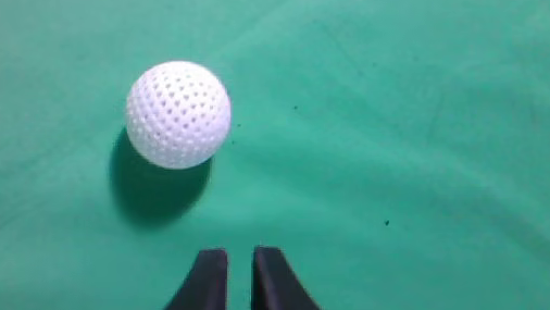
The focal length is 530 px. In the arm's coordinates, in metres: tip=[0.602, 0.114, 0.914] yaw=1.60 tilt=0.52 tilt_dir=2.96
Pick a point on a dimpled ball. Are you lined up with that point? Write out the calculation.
Dimpled ball: pixel (179, 106)
Where the gripper would land: (212, 260)
Error right in the picture ≈ -0.014 m
Error up in the picture ≈ 0.052 m
Picture right, in the arm's axes = (cos(yaw), sin(yaw)) = (cos(1.60), sin(1.60)) = (-0.029, 1.000)
Picture up, in the arm's axes = (-sin(yaw), cos(yaw)) = (-1.000, -0.029)
Move = error right × picture right + error up × picture up = -0.014 × (-0.029, 1.000) + 0.052 × (-1.000, -0.029) = (-0.052, -0.016) m
New position = tip + move = (0.602, 0.114) + (-0.052, -0.016) = (0.550, 0.098) m
Distance to move = √((-0.052)² + (-0.016)²) = 0.054 m
Lined up (within 0.02 m)? 0.054 ≥ 0.02, so no
